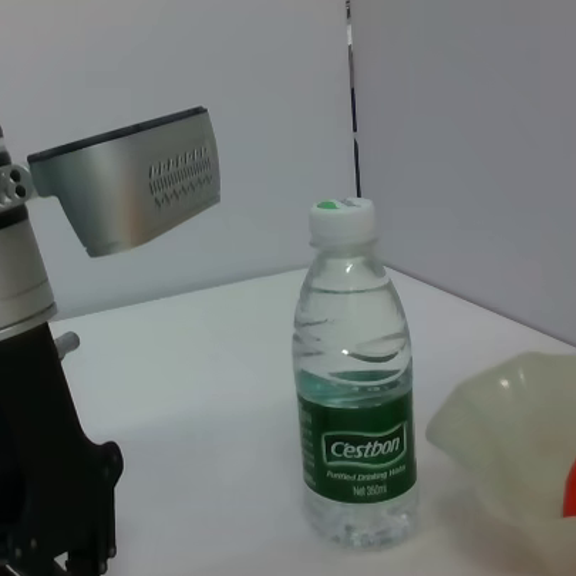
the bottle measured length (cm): 18
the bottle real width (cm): 6
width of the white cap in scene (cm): 3
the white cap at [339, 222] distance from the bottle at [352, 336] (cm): 6
